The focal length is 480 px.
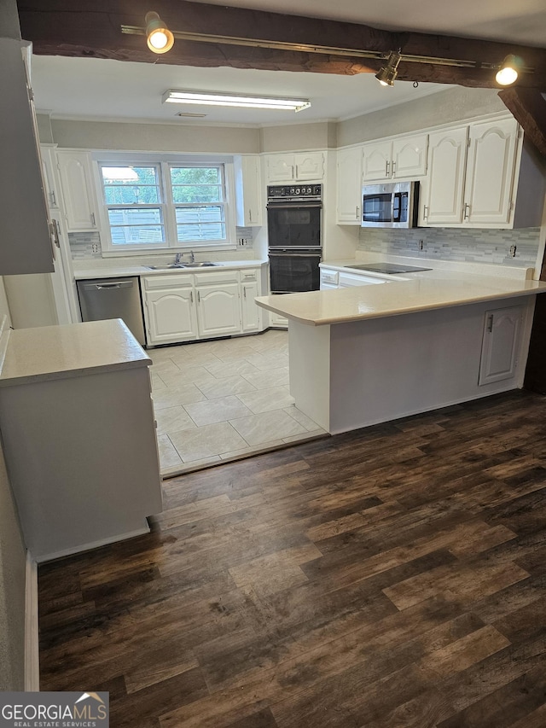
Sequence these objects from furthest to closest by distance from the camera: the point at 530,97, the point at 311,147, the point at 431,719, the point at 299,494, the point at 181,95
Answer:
the point at 311,147
the point at 181,95
the point at 530,97
the point at 299,494
the point at 431,719

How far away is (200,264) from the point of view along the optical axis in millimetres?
5945

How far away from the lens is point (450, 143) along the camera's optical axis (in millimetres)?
3916

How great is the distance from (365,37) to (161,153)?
134 inches

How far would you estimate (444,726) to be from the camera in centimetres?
145

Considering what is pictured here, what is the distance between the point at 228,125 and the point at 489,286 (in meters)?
3.55

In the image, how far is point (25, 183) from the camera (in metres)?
1.74

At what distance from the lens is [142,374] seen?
217cm

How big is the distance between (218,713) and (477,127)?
402cm

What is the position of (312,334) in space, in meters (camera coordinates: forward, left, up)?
(3.32, -0.27, 0.20)

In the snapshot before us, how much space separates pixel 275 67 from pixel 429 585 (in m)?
2.60

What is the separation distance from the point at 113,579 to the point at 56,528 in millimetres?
362

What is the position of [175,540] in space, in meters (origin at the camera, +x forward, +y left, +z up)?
(2.30, 0.47, -0.85)

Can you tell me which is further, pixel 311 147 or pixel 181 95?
pixel 311 147

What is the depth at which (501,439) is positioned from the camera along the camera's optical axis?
10.5 feet

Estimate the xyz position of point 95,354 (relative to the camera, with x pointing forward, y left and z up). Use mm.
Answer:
(2223, 824, 43)

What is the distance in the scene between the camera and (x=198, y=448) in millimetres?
3152

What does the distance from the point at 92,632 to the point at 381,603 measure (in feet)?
3.68

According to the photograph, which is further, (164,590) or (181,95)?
(181,95)

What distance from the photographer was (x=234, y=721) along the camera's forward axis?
4.87 feet

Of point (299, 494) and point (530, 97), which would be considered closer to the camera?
point (299, 494)

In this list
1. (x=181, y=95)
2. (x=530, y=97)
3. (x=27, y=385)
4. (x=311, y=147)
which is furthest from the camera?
(x=311, y=147)

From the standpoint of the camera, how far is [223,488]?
2713 mm
